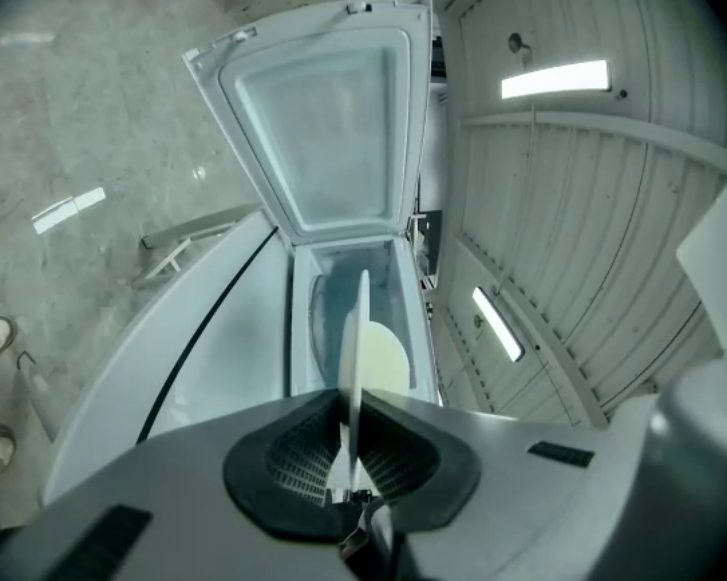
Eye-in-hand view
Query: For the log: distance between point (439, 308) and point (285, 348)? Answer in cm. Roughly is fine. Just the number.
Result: 390
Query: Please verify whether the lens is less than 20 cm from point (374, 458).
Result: yes
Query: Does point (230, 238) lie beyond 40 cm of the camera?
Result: no
